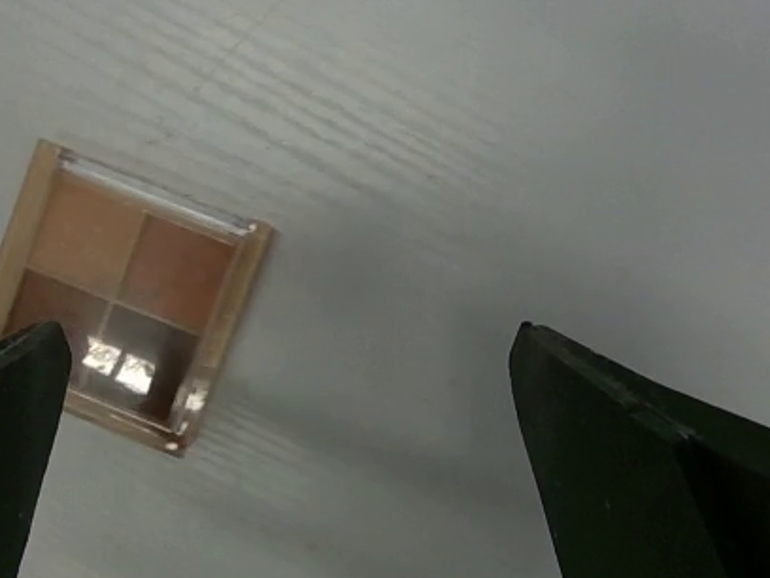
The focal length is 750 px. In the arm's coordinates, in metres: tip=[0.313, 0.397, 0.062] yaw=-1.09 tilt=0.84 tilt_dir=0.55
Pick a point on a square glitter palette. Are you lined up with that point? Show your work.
Square glitter palette: at (146, 272)
Where the gripper would land, going straight down: (303, 310)
Gap right in the picture ≈ -0.042 m
Gap up in the picture ≈ 0.011 m
Picture right, in the arm's axes = (cos(yaw), sin(yaw)) = (cos(-1.09), sin(-1.09)) = (0.462, -0.887)
Picture up, in the arm's axes = (-sin(yaw), cos(yaw)) = (0.887, 0.462)
Move = gap right × picture right + gap up × picture up = -0.042 × (0.462, -0.887) + 0.011 × (0.887, 0.462) = (-0.010, 0.042) m
Target = tip + move = (0.313, 0.397) + (-0.010, 0.042) = (0.303, 0.439) m
Length of the move = √((-0.010)² + 0.042²) = 0.043 m
Lined up (within 0.02 m)? 0.043 ≥ 0.02, so no
